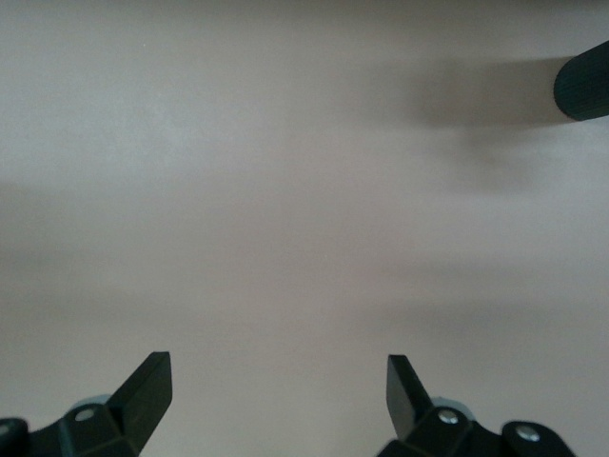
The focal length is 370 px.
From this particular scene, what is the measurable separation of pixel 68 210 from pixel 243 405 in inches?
16.89

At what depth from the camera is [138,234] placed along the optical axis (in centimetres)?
58.7

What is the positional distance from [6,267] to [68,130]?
0.812 feet

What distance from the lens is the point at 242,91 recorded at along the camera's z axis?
55.6cm

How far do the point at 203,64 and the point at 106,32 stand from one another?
0.152 meters

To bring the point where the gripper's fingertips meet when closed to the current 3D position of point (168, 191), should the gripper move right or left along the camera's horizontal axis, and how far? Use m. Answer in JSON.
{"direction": "left", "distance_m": 0.206}

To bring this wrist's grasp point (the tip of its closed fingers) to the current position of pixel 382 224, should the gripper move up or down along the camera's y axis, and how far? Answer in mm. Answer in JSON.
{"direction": "up", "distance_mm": 69}

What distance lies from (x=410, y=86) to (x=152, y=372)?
54.1cm

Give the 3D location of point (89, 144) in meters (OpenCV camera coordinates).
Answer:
(-0.337, -0.133, 0.568)

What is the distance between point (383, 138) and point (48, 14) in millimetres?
533

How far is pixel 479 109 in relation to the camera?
0.556 m

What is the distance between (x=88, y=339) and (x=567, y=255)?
79.7 cm

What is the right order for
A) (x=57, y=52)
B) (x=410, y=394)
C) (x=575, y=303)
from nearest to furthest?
1. (x=410, y=394)
2. (x=57, y=52)
3. (x=575, y=303)

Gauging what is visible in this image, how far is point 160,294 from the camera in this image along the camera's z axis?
600mm

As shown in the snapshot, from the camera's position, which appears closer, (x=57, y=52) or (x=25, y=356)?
(x=57, y=52)

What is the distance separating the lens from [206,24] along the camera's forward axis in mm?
543

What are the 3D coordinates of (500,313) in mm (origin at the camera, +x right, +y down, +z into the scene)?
(317, 137, 598)

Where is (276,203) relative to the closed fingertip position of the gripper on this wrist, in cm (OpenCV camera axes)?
(-3.7, -10.2, 41.4)

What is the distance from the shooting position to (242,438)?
0.633m

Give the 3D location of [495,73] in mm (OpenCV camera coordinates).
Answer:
(283, -235, 548)

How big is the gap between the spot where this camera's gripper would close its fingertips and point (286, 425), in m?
0.540

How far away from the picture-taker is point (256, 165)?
57.1 centimetres

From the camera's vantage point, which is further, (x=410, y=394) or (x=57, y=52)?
(x=57, y=52)

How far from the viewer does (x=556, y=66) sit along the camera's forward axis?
0.546m

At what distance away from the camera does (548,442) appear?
93 mm

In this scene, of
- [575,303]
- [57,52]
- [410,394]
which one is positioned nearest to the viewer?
[410,394]

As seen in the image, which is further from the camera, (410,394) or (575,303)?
(575,303)
